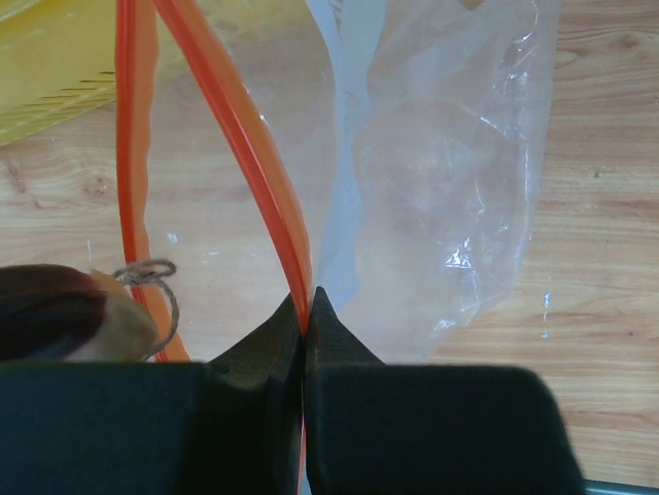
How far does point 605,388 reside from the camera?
0.34m

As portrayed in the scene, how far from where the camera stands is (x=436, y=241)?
13.33 inches

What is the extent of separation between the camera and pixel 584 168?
0.29 m

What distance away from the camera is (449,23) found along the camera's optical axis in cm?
29.0

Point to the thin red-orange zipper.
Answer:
(238,155)

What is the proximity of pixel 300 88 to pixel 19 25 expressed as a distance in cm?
17.8

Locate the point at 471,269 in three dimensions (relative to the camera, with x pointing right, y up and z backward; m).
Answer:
(0.122, -0.021, -0.336)

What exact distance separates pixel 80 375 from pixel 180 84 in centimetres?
34.5

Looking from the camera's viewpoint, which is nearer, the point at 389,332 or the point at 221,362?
the point at 221,362

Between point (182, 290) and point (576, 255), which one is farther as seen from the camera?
point (182, 290)

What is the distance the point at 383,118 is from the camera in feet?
1.05

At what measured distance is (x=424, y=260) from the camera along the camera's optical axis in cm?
34.5

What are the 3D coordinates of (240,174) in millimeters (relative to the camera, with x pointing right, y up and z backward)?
(-74, 60, -345)

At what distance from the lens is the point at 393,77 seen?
31.0cm

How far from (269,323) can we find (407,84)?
26.2 cm

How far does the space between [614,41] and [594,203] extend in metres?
0.11

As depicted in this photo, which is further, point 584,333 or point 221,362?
point 584,333

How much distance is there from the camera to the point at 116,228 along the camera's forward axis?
14.94 inches
